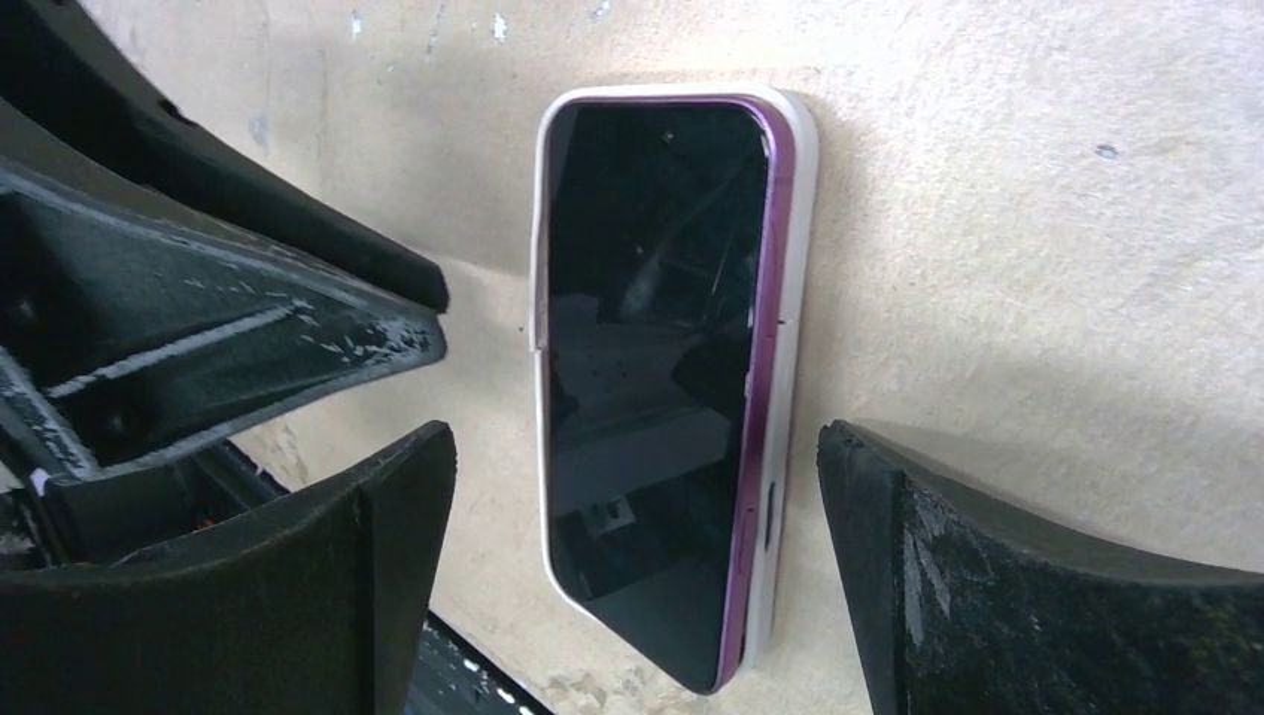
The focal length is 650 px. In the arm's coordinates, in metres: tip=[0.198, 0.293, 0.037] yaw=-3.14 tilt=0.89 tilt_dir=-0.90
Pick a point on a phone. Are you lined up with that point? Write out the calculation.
Phone: at (656, 343)
Where the gripper would land if it went straight down: (662, 423)
Offset right in the image ≈ -0.002 m
Offset up in the image ≈ 0.020 m
Image right, in the arm's axes = (cos(yaw), sin(yaw)) = (cos(-3.14), sin(-3.14)) = (-1.000, -0.002)
Image up, in the arm's axes = (-sin(yaw), cos(yaw)) = (0.002, -1.000)
Move = offset right × image right + offset up × image up = -0.002 × (-1.000, -0.002) + 0.020 × (0.002, -1.000) = (0.002, -0.020) m
Goal = tip + move = (0.198, 0.293) + (0.002, -0.020) = (0.200, 0.273) m
Distance to move = √(0.002² + (-0.020)²) = 0.02010 m
Lined up (within 0.02 m)? 0.02010 ≥ 0.02, so no
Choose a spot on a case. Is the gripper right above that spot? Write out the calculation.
Case: at (795, 224)
Where the gripper would land if it went straight down: (662, 423)
Offset right in the image ≈ 0.028 m
Offset up in the image ≈ 0.048 m
Image right, in the arm's axes = (cos(yaw), sin(yaw)) = (cos(-3.14), sin(-3.14)) = (-1.000, -0.002)
Image up, in the arm's axes = (-sin(yaw), cos(yaw)) = (0.002, -1.000)
Move = offset right × image right + offset up × image up = 0.028 × (-1.000, -0.002) + 0.048 × (0.002, -1.000) = (-0.028, -0.048) m
Goal = tip + move = (0.198, 0.293) + (-0.028, -0.048) = (0.170, 0.245) m
Distance to move = √((-0.028)² + (-0.048)²) = 0.056 m
Lined up (within 0.02 m)? 0.056 ≥ 0.02, so no
